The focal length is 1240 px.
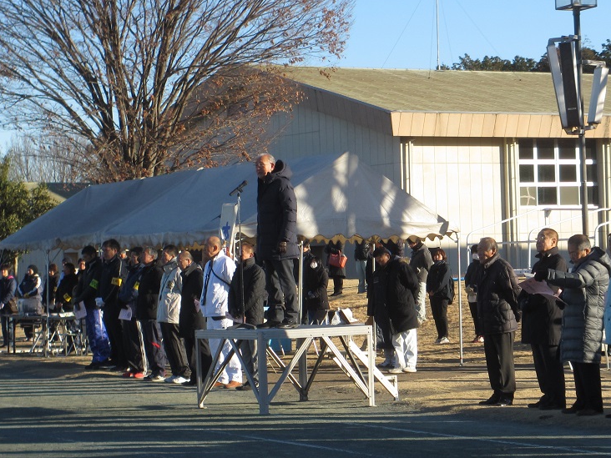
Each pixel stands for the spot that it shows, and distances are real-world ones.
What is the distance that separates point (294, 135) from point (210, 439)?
96.1ft

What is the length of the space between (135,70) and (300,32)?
4.25m

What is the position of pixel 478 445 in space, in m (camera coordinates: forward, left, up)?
(10.92, -1.54, -1.92)

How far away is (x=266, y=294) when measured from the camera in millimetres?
15593

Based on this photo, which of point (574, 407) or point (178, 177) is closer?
point (574, 407)

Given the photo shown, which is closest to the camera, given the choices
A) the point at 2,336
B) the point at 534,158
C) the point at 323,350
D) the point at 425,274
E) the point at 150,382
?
the point at 323,350

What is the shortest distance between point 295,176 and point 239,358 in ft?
21.5

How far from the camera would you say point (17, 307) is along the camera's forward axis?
25440mm

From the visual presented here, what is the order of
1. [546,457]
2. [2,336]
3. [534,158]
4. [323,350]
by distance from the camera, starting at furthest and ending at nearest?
[534,158] > [2,336] > [323,350] > [546,457]

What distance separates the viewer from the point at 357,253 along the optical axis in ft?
96.0

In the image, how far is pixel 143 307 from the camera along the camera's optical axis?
18.7m

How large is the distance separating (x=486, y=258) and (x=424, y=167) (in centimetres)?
2223

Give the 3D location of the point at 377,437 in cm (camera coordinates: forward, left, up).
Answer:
(1154, -68, -195)

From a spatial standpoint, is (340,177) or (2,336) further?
(2,336)

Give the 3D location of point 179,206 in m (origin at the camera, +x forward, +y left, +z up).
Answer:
(22.44, 2.28, 0.41)

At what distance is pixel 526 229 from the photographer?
3748cm

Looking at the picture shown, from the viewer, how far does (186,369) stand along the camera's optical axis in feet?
59.8

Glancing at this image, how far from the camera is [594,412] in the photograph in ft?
41.2

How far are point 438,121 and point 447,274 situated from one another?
14169 millimetres

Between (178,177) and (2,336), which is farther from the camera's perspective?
(2,336)

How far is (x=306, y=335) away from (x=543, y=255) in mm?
2745

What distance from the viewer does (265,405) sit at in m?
13.8

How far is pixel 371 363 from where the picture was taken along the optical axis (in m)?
14.1
